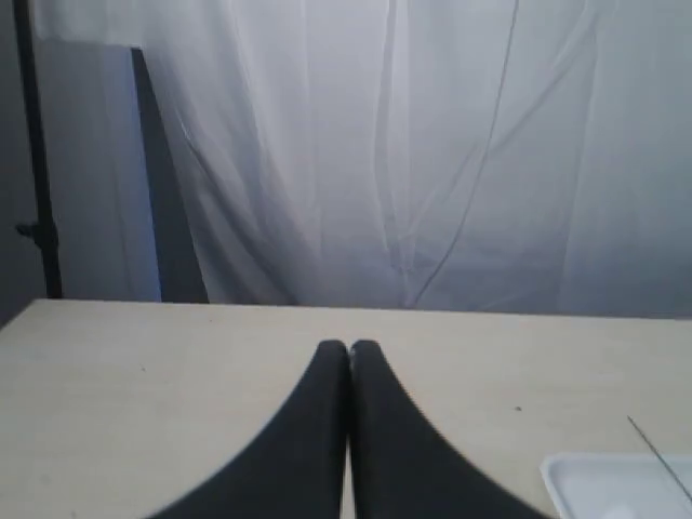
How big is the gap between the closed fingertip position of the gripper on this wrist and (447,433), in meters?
0.434

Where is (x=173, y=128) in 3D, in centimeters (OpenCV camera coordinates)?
(-27.6, -17.4, 86.6)

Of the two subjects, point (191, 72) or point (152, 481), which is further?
point (191, 72)

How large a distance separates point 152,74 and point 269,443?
2.825 ft

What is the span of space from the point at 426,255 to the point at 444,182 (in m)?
0.121

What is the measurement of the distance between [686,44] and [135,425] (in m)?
0.813

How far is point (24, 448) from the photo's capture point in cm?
48.3

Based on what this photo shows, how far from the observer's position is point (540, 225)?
80.4cm

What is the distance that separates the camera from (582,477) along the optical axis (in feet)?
1.520

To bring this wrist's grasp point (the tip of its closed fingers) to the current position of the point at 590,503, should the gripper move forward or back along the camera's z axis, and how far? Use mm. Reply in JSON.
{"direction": "forward", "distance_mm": 318}

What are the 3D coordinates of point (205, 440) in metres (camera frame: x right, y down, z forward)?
(-0.128, 0.191, 0.498)

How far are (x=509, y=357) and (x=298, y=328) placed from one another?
0.260 metres

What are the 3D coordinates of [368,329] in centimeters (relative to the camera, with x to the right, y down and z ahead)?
(3.1, 12.0, 68.3)

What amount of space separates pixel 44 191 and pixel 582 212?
78.6 centimetres

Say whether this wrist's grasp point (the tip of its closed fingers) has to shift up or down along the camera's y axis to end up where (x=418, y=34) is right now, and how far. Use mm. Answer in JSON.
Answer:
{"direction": "up", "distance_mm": 308}

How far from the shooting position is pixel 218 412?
1.748 ft

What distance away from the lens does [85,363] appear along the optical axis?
0.603 meters

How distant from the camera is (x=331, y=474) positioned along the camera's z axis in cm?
6.8

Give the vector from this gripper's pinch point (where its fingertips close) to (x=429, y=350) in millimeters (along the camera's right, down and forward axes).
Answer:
(102, 107, 521)

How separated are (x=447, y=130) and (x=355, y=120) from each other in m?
0.134

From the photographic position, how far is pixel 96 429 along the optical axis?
0.507 metres

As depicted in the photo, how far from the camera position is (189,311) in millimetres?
714

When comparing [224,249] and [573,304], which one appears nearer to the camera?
[573,304]

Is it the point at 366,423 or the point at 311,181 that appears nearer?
the point at 366,423

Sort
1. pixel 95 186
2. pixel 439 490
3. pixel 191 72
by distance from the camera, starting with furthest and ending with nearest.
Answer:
pixel 95 186 → pixel 191 72 → pixel 439 490

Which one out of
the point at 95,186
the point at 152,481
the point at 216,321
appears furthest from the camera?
the point at 95,186

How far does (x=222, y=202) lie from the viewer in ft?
2.931
